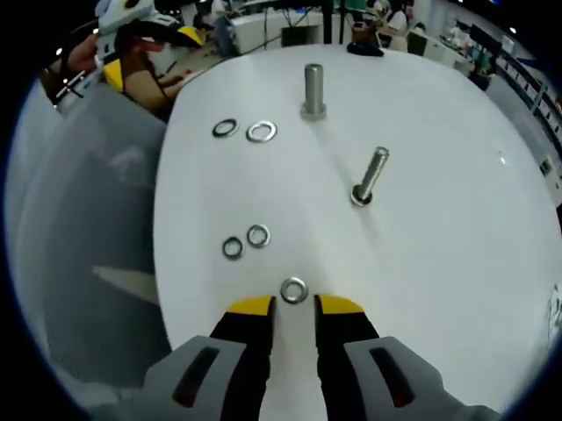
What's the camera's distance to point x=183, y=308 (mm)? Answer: About 125 mm.
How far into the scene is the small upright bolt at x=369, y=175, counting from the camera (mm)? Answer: Somewhere near 118 mm.
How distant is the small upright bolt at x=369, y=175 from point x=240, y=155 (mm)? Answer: I get 130 mm.
